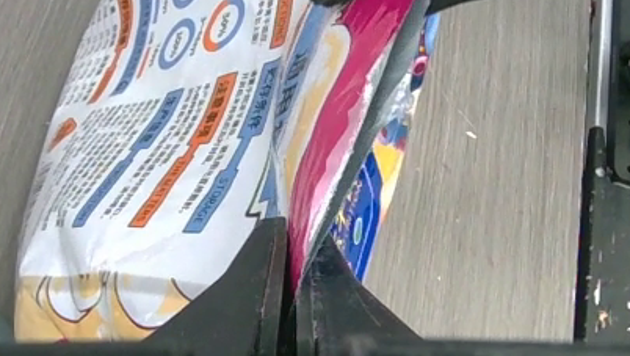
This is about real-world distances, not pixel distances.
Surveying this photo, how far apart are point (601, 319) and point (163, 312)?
40.0cm

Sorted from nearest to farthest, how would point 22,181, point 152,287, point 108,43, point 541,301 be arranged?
1. point 152,287
2. point 108,43
3. point 22,181
4. point 541,301

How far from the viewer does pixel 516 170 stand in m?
0.509

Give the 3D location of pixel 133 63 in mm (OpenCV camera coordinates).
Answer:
(-80, -51, 296)

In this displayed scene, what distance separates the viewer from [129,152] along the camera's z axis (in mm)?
255

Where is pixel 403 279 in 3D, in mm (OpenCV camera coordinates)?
(59, 68, 458)

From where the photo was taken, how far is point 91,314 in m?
0.212

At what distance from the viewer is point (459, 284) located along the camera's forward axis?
47.0 centimetres

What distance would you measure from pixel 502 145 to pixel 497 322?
0.131 meters

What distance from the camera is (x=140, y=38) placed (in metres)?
0.301

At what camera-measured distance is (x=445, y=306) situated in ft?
1.515

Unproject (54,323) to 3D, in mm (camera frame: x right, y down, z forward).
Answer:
(-89, 50, 230)

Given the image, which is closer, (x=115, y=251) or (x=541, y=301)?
(x=115, y=251)

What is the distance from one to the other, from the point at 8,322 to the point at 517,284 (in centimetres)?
33.2

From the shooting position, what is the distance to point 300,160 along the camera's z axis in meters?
0.149

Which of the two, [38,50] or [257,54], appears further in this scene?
[38,50]

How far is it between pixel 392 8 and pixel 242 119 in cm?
7.9

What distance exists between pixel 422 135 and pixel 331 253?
0.383m

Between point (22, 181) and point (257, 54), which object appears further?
point (22, 181)

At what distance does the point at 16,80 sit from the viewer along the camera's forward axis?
1.361 ft

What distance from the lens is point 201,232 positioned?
0.637 feet

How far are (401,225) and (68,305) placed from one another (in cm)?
28.3

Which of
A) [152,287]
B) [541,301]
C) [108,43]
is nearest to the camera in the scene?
[152,287]
